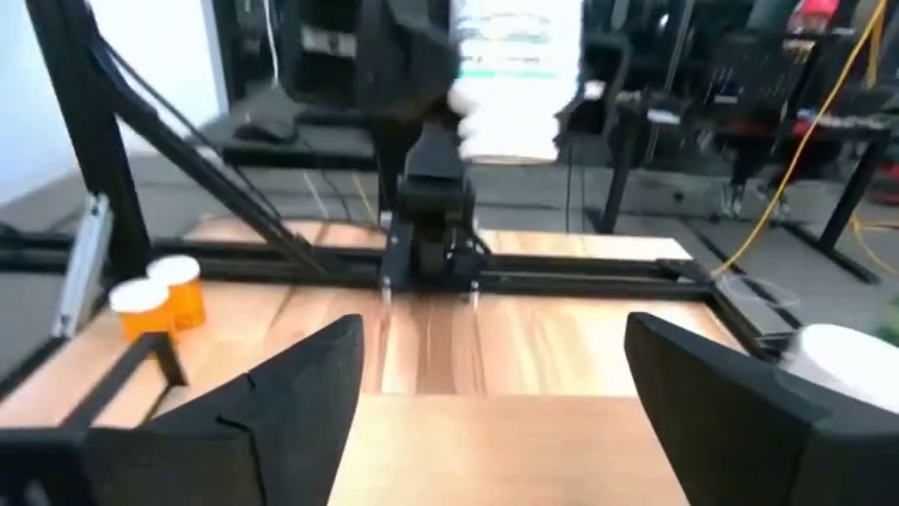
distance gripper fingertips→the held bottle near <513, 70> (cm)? 14.9
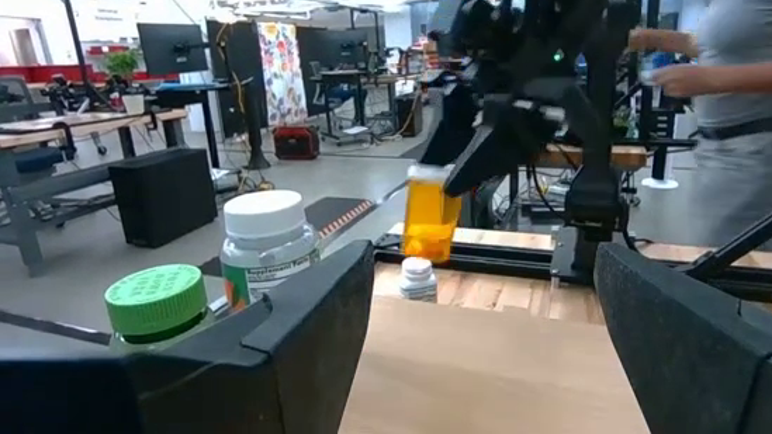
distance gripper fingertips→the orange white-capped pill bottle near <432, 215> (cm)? 21.4
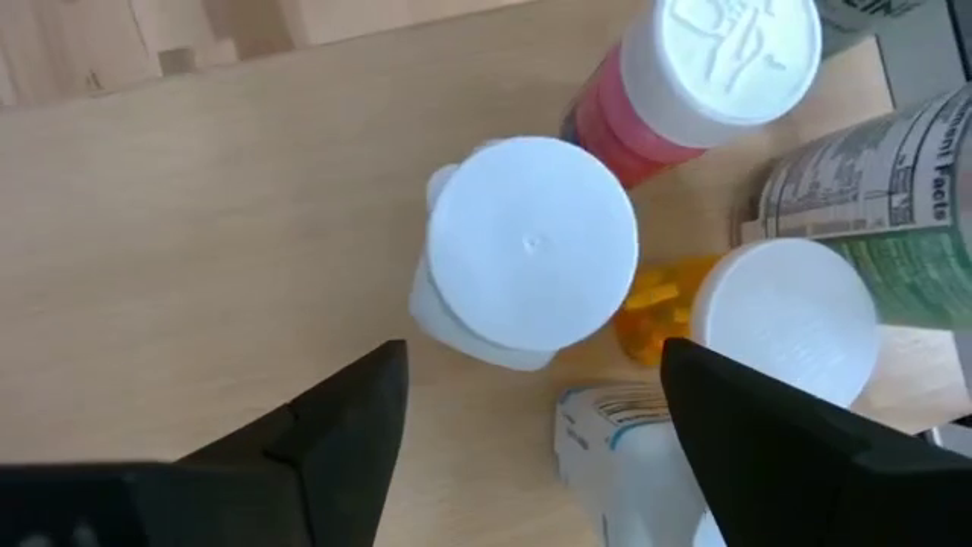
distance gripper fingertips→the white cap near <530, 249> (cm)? 3.0
